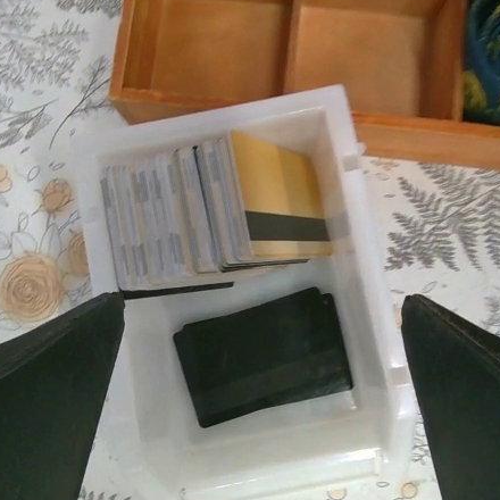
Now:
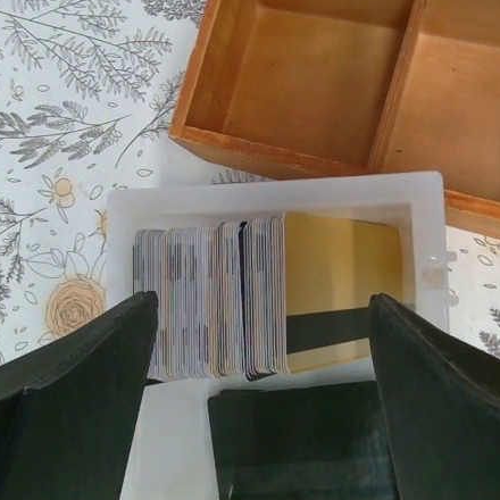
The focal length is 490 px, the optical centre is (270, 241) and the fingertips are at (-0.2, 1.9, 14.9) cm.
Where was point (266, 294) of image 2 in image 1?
[225, 198]
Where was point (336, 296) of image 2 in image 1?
[277, 202]
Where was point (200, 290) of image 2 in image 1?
[167, 206]
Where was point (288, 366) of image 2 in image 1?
[253, 251]
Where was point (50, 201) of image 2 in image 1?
out of view
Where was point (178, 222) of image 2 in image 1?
[138, 155]
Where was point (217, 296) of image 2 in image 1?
[183, 207]
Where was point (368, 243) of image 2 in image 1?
[291, 166]
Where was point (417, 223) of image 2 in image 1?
[332, 124]
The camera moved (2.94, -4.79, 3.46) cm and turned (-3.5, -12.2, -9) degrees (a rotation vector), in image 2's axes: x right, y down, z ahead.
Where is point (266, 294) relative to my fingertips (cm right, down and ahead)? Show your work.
Match in image 1: (225, 198)
Lens distortion: small
Without the rotation = (225, 198) rotated by (3.5, 12.2, 9) degrees = (339, 169)
Shift in y = 169 - 294 = -125 px
Pixels from centre = 169 - 241 = -72 px
Depth = (focal length * move down - pixels from centre * move ahead) / shift = (490 * (-4.79) - (-72) * 3.46) / (-125) = (-2347.1 - (-249.12)) / (-125) = -2097.98 / (-125) = 16.8 cm
Right of the camera = (x - centre x) * depth / focal length = (266 - 270) * 16.8 / 490 = -0.1 cm
Down from the camera = (y - centre y) * depth / focal length = (294 - 241) * 16.8 / 490 = 1.8 cm
From the fingertips = (right, down, depth) - fingertips = (-0.1, 1.8, 16.8) - (-0.2, 1.9, 14.9) = (0.1, -0.1, 1.9) cm
Between the fingers? maybe
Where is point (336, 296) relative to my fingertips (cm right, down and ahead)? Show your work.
Match in image 1: (277, 202)
Lens distortion: small
Without the rotation = (277, 202) rotated by (3.5, 12.2, 9) degrees = (392, 180)
Shift in y = 180 - 296 = -116 px
Pixels from centre = 180 - 241 = -61 px
Depth = (focal length * move down - pixels from centre * move ahead) / shift = (490 * (-4.79) - (-61) * 3.46) / (-116) = (-2347.1 - (-211.06)) / (-116) = -2136.04 / (-116) = 18.4 cm
Right of the camera = (x - centre x) * depth / focal length = (336 - 270) * 18.4 / 490 = 2.5 cm
Down from the camera = (y - centre y) * depth / focal length = (296 - 241) * 18.4 / 490 = 2.1 cm
From the fingertips = (right, down, depth) - fingertips = (2.5, 2.1, 18.4) - (-0.2, 1.9, 14.9) = (2.7, 0.2, 3.5) cm
Between the fingers? no
